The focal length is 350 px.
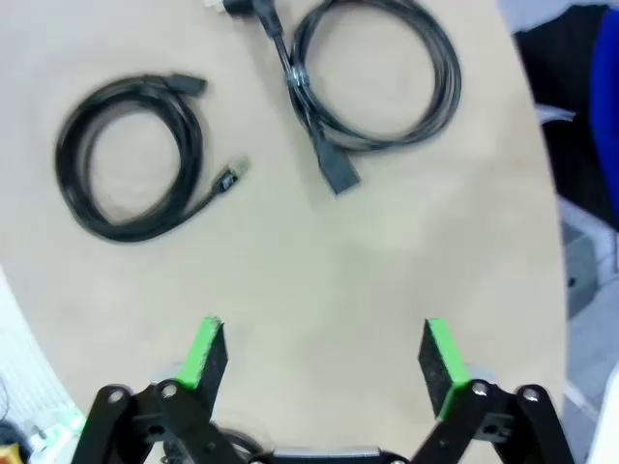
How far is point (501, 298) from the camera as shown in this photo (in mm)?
322

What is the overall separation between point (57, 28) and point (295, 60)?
0.824ft

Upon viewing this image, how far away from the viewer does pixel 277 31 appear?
9.11 inches

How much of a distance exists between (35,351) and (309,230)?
0.555 m

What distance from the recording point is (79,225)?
0.922 ft

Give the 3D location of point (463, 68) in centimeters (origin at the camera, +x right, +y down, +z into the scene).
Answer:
(13.8, -15.4, 26.9)

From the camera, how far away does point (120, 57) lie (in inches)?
9.81

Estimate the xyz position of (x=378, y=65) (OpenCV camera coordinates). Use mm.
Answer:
(57, -146, 266)

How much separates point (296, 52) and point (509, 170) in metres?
0.221

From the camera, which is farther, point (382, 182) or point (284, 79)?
point (382, 182)

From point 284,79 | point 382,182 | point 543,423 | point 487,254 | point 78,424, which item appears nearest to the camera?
point 543,423

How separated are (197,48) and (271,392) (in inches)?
12.93

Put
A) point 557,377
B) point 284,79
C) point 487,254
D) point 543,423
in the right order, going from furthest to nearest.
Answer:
point 557,377 > point 487,254 > point 284,79 > point 543,423

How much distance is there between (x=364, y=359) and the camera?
0.326 meters

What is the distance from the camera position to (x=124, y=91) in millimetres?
247

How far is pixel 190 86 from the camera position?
251mm

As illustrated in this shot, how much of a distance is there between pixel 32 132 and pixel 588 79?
697mm

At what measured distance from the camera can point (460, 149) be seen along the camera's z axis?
0.286m

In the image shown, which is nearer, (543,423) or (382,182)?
(543,423)

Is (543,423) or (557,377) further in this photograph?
(557,377)

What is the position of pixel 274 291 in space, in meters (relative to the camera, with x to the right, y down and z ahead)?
(-0.032, 0.046, 0.305)

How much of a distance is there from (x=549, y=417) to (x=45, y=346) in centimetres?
44.5

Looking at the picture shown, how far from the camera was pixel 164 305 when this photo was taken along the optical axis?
11.90 inches
